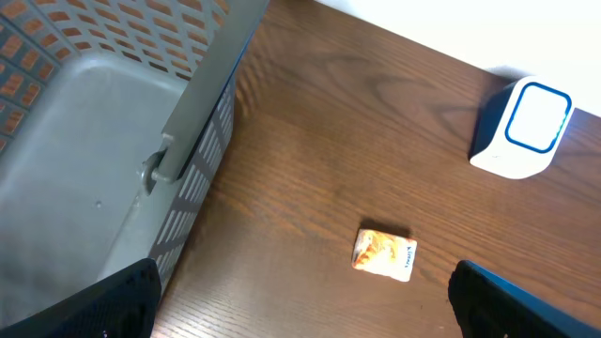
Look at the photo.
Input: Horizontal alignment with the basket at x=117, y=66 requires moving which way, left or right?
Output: left
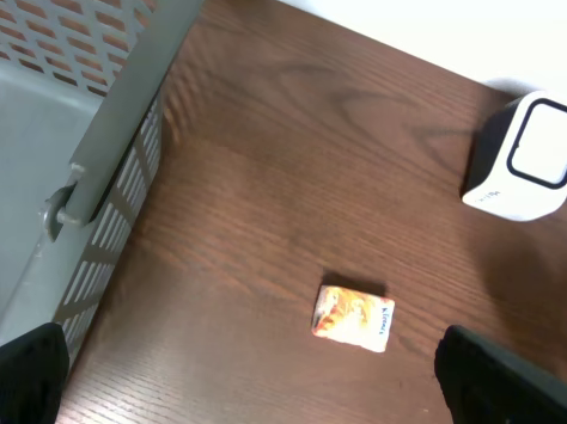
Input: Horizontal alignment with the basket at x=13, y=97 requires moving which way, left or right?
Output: left
